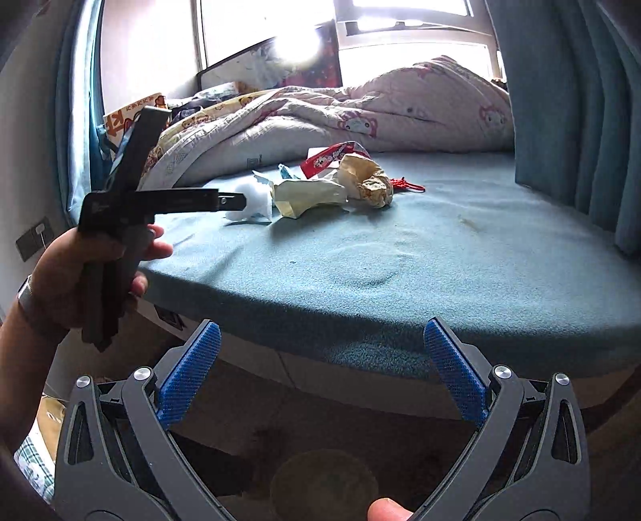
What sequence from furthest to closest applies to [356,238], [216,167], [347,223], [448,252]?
[216,167]
[347,223]
[356,238]
[448,252]

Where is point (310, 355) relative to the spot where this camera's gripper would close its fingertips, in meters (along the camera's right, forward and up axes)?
(-0.008, 0.021, -0.029)

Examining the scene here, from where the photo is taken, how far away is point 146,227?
17.7cm

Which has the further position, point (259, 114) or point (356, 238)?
point (259, 114)

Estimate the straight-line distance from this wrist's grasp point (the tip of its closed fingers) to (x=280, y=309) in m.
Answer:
0.041

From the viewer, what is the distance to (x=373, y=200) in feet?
0.840

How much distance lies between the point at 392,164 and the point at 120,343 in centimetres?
125.1

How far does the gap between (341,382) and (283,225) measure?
181mm

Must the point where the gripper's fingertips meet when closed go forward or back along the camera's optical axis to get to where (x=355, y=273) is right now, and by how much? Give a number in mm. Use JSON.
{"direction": "forward", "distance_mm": 43}

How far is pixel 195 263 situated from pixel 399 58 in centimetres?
95.5

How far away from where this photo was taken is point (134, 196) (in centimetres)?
14.8

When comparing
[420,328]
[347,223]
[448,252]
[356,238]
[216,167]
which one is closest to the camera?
[420,328]

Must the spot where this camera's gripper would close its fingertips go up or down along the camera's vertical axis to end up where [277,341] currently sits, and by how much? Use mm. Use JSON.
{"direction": "down", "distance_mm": 23}

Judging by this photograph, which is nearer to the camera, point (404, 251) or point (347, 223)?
point (404, 251)

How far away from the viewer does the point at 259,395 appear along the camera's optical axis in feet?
2.812

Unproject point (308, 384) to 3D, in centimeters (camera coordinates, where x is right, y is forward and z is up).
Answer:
(-1.5, 26.0, -15.2)

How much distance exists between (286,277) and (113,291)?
160 millimetres

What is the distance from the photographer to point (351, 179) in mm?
269

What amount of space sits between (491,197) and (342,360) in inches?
10.81

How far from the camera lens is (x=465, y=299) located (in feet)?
0.435

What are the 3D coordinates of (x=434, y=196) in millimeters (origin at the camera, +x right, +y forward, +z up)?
(140, 278, 71)

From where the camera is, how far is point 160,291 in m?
0.227

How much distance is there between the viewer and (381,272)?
168 mm

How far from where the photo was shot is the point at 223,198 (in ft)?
0.700

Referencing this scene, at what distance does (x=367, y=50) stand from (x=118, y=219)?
3.227ft

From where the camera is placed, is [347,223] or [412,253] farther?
[347,223]

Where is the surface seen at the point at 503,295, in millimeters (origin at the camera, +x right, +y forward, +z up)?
(117, 126, -26)
